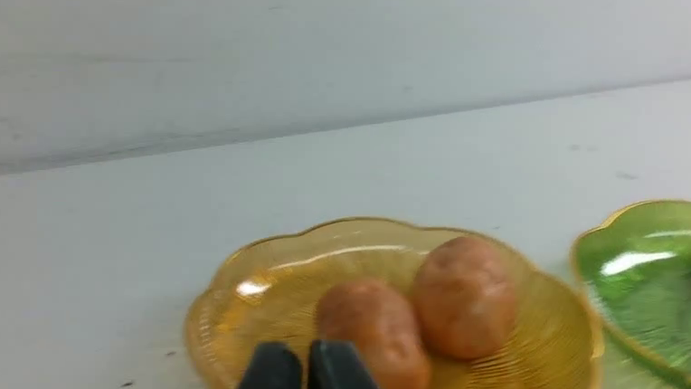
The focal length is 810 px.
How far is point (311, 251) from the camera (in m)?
0.59
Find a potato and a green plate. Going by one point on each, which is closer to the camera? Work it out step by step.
Potato: at (365, 315), depth ≈ 45.0 cm
Green plate: at (634, 256), depth ≈ 59.0 cm
Depths: 45.0 < 59.0
Closer: potato
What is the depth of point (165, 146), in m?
0.82
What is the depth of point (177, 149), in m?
0.82
